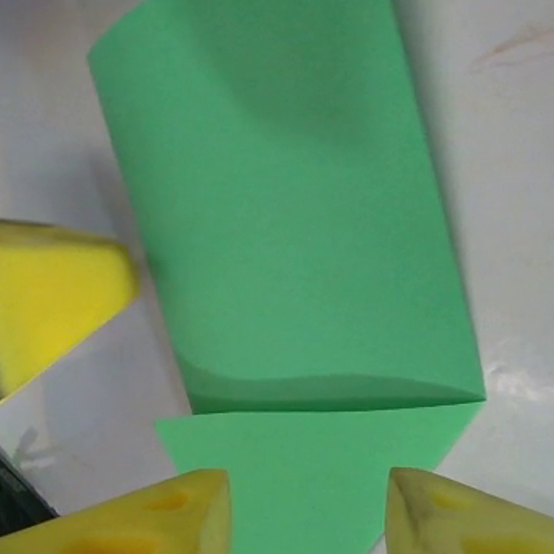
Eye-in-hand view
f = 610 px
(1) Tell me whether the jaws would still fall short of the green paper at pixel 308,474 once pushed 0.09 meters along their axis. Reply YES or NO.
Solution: NO
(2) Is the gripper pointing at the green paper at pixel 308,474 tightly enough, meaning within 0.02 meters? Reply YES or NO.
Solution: NO
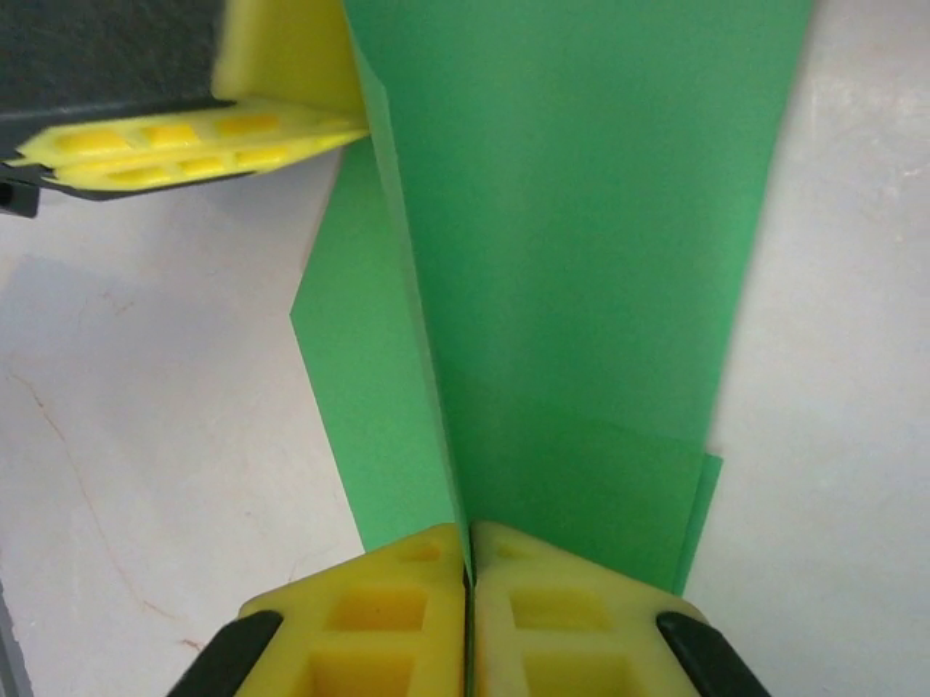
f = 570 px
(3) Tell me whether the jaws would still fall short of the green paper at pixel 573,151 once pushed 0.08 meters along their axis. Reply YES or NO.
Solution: NO
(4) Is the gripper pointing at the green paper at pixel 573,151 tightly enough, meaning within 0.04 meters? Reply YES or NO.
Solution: NO
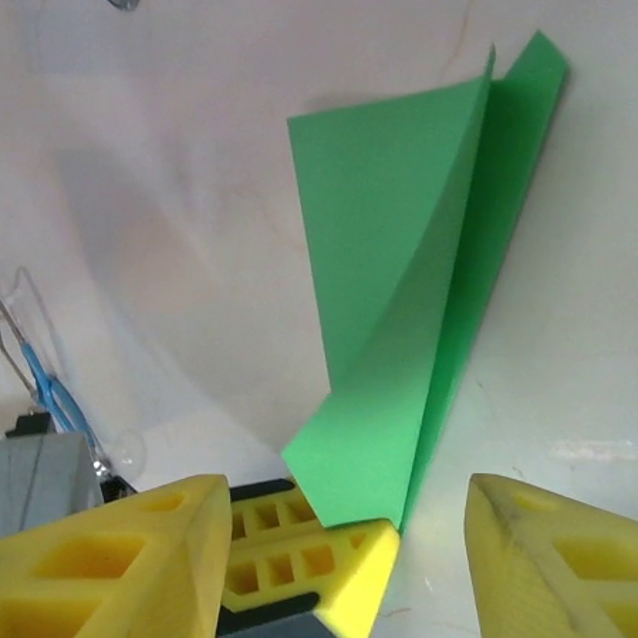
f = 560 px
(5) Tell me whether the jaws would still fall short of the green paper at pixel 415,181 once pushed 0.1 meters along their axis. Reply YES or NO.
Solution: NO
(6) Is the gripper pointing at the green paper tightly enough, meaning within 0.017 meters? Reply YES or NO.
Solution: NO
